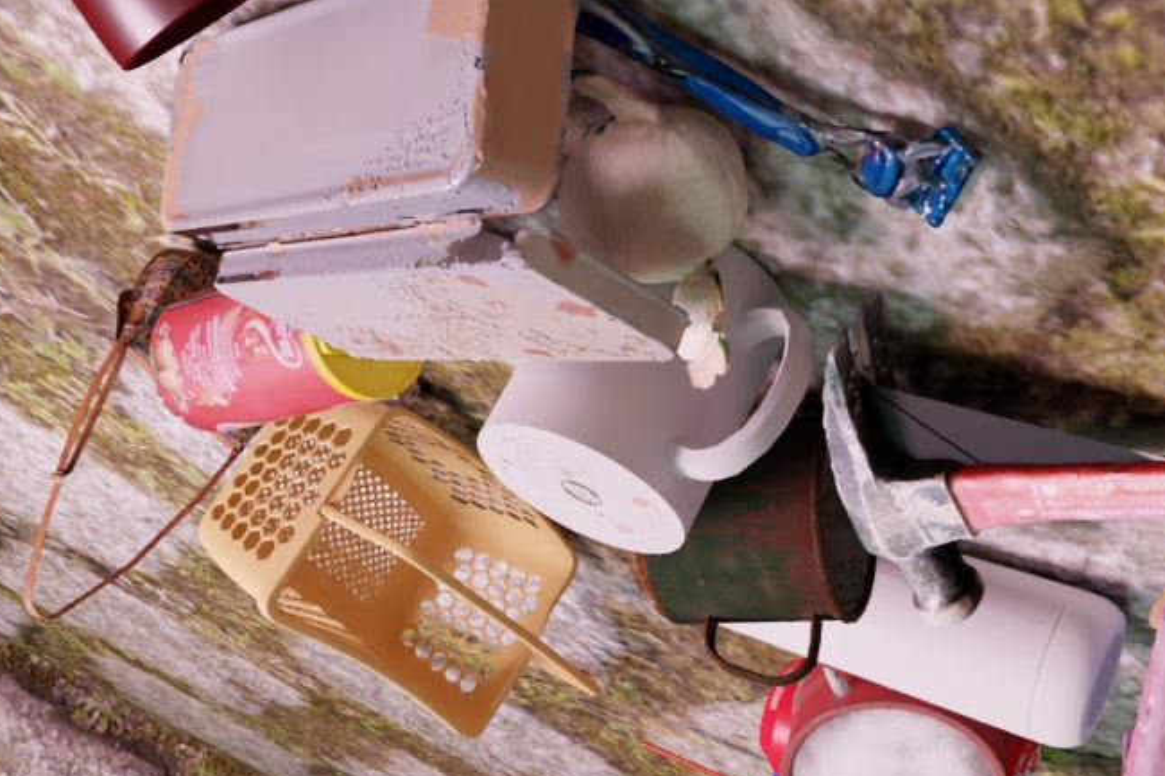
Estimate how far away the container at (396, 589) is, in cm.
87.0
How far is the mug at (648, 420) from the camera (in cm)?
60.0
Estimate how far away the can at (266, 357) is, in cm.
74.2
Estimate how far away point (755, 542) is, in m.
0.624
